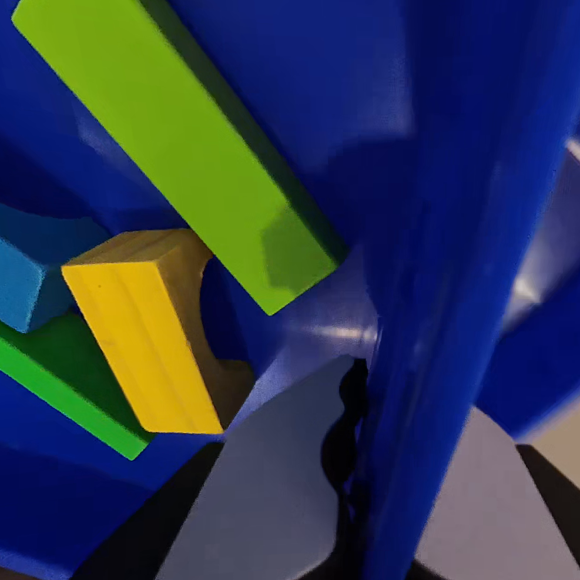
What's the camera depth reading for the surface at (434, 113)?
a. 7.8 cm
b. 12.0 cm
b
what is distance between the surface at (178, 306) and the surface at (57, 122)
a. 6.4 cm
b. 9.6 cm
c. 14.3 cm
a
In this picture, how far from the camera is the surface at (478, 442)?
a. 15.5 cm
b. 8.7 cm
b
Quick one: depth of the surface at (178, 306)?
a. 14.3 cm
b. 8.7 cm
a
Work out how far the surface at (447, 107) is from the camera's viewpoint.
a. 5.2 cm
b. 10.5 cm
b
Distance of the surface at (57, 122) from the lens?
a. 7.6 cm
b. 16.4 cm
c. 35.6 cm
b
